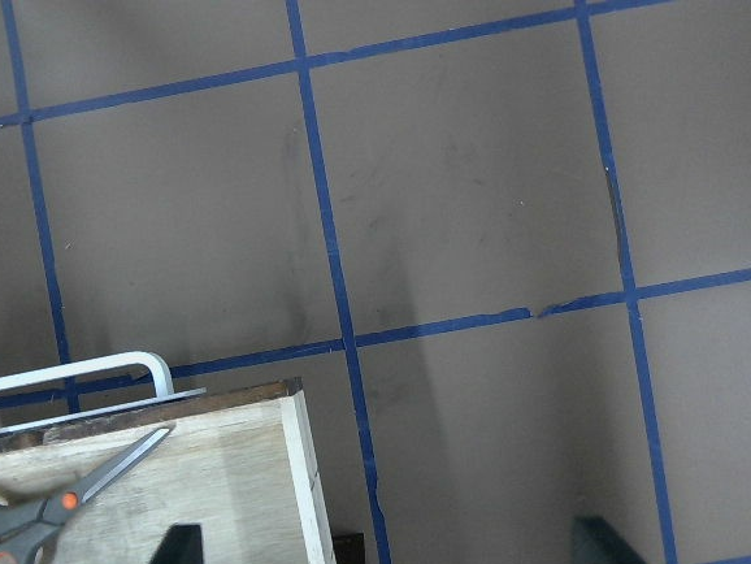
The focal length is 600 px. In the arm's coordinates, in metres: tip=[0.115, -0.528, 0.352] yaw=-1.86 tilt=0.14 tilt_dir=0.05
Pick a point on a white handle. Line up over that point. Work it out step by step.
White handle: pixel (160, 373)
Spot straight below the gripper: (373, 395)
Offset right in the picture ≈ -0.131 m
Offset up in the picture ≈ 0.031 m
Picture right, in the arm's axes = (cos(yaw), sin(yaw)) = (cos(-1.86), sin(-1.86)) = (-0.285, -0.958)
Picture up, in the arm's axes = (-sin(yaw), cos(yaw)) = (0.958, -0.285)
Move = offset right × picture right + offset up × picture up = -0.131 × (-0.285, -0.958) + 0.031 × (0.958, -0.285) = (0.067, 0.117) m
New position = tip + move = (0.115, -0.528) + (0.067, 0.117) = (0.182, -0.411) m
Distance to move = √(0.067² + 0.117²) = 0.135 m
Lined up before moving (within 0.02 m)? 0.135 ≥ 0.02, so no
